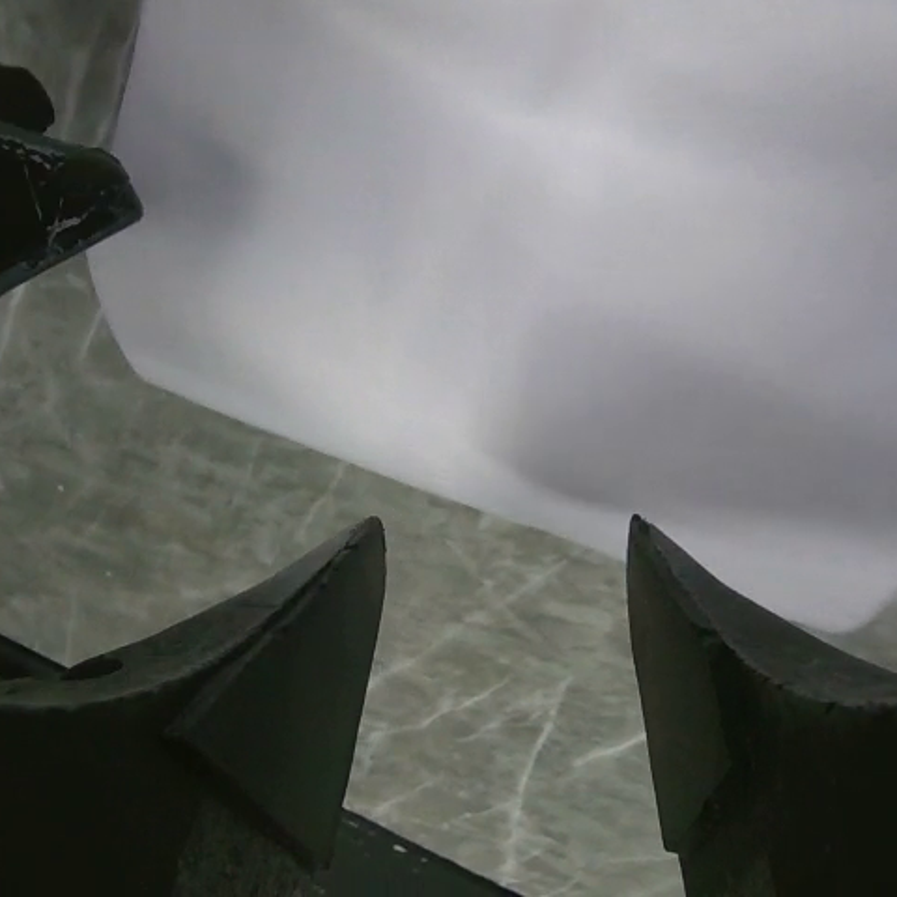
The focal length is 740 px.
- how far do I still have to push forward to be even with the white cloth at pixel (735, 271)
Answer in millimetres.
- 65 millimeters.
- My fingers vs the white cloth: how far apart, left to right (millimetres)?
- Right: 55 millimeters.
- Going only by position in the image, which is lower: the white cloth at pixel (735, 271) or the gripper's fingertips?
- The gripper's fingertips.
